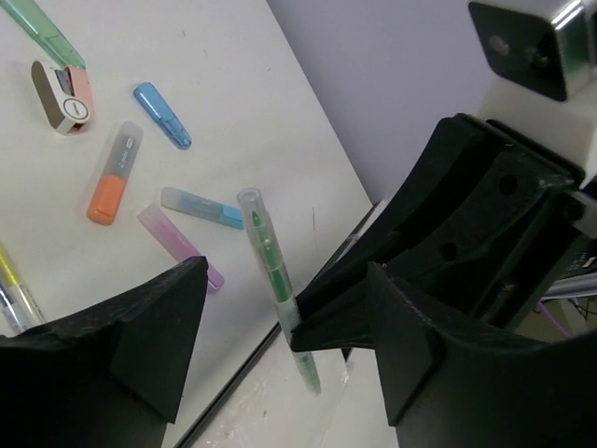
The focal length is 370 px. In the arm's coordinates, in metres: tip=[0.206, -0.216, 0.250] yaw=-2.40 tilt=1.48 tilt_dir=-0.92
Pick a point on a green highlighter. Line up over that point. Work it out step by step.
Green highlighter: pixel (62, 50)
Where the gripper would land: (65, 353)
Gap right in the image: about -0.097 m
Gap up in the image: about 0.266 m
Image right, in the arm's axes = (cos(yaw), sin(yaw)) = (cos(-2.40), sin(-2.40)) = (-0.737, -0.675)
Image up, in the arm's axes = (-sin(yaw), cos(yaw)) = (0.675, -0.737)
Move = gap right * image right + gap up * image up = -0.097 * (-0.737, -0.675) + 0.266 * (0.675, -0.737) = (0.251, -0.131) m
Target = tip + move = (0.206, -0.216) + (0.251, -0.131) = (0.457, -0.347) m
Distance to move = sqrt(0.251^2 + (-0.131)^2) = 0.283 m
Lined up already (within 0.02 m)? 0.283 >= 0.02, so no
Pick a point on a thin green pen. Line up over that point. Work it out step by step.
Thin green pen: pixel (257, 223)
Where the gripper would land: (65, 353)
Gap right in the image: about -0.029 m (measured in the arm's xy plane; from this camera angle, the point appears right of the landing spot)
Gap up in the image: about 0.001 m
Image right, in the arm's axes = (cos(yaw), sin(yaw)) = (cos(-2.40), sin(-2.40)) = (-0.737, -0.675)
Image up, in the arm's axes = (-sin(yaw), cos(yaw)) = (0.675, -0.737)
Move = gap right * image right + gap up * image up = -0.029 * (-0.737, -0.675) + 0.001 * (0.675, -0.737) = (0.022, 0.019) m
Target = tip + move = (0.206, -0.216) + (0.022, 0.019) = (0.228, -0.197) m
Distance to move = sqrt(0.022^2 + 0.019^2) = 0.029 m
Lined up already (within 0.02 m)? 0.029 >= 0.02, so no
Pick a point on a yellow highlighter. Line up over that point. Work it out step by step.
Yellow highlighter: pixel (21, 312)
Where the gripper would land: (65, 353)
Gap right in the image: about -0.038 m
Gap up in the image: about 0.022 m
Image right, in the arm's axes = (cos(yaw), sin(yaw)) = (cos(-2.40), sin(-2.40)) = (-0.737, -0.675)
Image up, in the arm's axes = (-sin(yaw), cos(yaw)) = (0.675, -0.737)
Move = gap right * image right + gap up * image up = -0.038 * (-0.737, -0.675) + 0.022 * (0.675, -0.737) = (0.043, 0.009) m
Target = tip + move = (0.206, -0.216) + (0.043, 0.009) = (0.249, -0.207) m
Distance to move = sqrt(0.043^2 + 0.009^2) = 0.044 m
Lined up already (within 0.02 m)? 0.044 >= 0.02, so no
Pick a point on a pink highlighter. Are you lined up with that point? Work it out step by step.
Pink highlighter: pixel (152, 217)
Where the gripper would land: (65, 353)
Gap right in the image: about 0.036 m
Gap up in the image: about 0.141 m
Image right, in the arm's axes = (cos(yaw), sin(yaw)) = (cos(-2.40), sin(-2.40)) = (-0.737, -0.675)
Image up, in the arm's axes = (-sin(yaw), cos(yaw)) = (0.675, -0.737)
Move = gap right * image right + gap up * image up = 0.036 * (-0.737, -0.675) + 0.141 * (0.675, -0.737) = (0.069, -0.128) m
Target = tip + move = (0.206, -0.216) + (0.069, -0.128) = (0.275, -0.344) m
Distance to move = sqrt(0.069^2 + (-0.128)^2) = 0.145 m
Lined up (within 0.02 m)? 0.145 >= 0.02, so no
